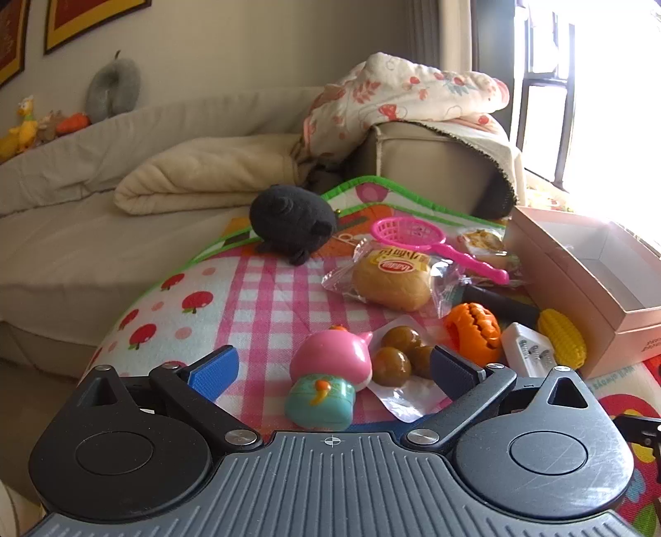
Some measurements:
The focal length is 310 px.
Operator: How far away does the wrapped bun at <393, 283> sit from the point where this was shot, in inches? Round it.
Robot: 10 in
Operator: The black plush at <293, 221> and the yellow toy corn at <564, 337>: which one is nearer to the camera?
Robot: The yellow toy corn
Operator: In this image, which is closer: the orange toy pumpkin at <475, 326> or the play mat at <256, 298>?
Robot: The orange toy pumpkin
